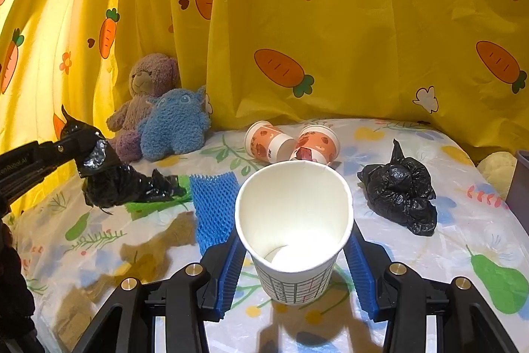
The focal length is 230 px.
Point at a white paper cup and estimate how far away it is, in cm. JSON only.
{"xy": [268, 143], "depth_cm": 37.8}
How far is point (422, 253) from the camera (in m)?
0.20
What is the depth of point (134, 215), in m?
0.30
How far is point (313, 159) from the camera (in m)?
0.31
